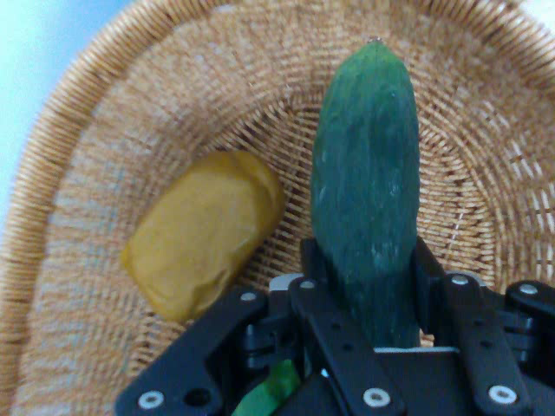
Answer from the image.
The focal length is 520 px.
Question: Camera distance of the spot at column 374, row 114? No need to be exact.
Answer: It's roughly 0.16 meters from the lens.

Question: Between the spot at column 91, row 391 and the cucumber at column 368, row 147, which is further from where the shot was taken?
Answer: The spot at column 91, row 391 is the more distant one.

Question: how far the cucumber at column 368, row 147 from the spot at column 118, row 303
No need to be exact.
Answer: Around 0.20 meters.

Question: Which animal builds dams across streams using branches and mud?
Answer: The beaver

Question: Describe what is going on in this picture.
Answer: A black gripper reaches into a basket, with its fingers around a dark green object that looks like a cucumber. To the left lies a yellowish-brown, potato-like object. Part of something bright green shows between the gripper parts at the bottom.

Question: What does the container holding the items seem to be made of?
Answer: It seems to be made of woven wicker or a similar plant fibre.

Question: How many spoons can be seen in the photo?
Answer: There are no spoons in view.

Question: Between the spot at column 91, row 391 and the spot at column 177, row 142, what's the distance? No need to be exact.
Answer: 0.15 meters or so.

